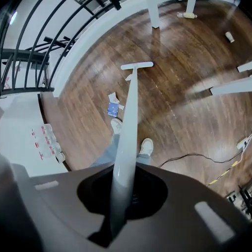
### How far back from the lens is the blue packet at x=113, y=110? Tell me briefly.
0.668 metres from the camera.

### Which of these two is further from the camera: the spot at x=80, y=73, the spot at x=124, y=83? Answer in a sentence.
The spot at x=80, y=73, it's more distant.

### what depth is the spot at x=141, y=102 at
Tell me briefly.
0.564 metres from the camera.

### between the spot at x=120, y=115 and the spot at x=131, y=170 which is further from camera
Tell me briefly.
The spot at x=120, y=115.

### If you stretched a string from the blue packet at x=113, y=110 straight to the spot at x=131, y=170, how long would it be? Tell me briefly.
Somewhere around 0.632 metres.

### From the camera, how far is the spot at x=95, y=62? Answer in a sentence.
The camera is 0.599 metres from the spot at x=95, y=62.

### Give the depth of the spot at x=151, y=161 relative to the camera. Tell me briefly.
Looks like 0.667 metres.

